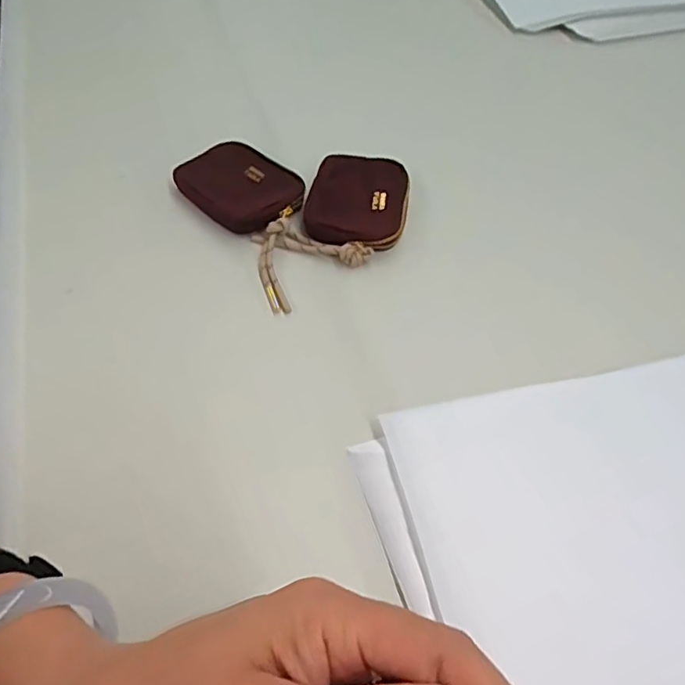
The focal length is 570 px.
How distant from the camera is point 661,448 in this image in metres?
0.400

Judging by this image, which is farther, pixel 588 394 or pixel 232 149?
pixel 232 149

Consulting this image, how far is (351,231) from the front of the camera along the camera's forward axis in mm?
476

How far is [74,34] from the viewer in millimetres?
915

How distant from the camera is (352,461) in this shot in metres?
0.369

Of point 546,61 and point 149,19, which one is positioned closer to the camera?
point 546,61

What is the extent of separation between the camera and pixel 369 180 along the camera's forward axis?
513 mm

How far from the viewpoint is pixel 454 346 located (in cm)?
54.7

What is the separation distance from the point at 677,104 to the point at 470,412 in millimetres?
603

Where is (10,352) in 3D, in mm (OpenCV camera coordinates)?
(-302, 9, 516)

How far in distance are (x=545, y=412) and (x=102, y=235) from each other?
42.1cm

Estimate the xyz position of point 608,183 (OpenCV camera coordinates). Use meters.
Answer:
(0.356, -0.213, 0.763)

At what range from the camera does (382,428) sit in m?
0.378

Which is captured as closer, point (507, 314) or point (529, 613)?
point (529, 613)

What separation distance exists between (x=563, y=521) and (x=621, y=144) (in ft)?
1.883

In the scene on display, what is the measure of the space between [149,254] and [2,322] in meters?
0.141

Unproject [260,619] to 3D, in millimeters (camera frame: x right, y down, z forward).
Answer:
(-25, 84, 171)

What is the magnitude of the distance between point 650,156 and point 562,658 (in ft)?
2.108

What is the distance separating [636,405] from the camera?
40.3cm

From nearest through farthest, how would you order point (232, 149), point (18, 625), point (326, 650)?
point (326, 650) → point (18, 625) → point (232, 149)

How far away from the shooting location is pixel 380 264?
1.578ft

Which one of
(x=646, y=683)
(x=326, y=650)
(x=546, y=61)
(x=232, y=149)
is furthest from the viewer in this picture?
(x=546, y=61)

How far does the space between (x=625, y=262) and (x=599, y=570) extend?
491 millimetres
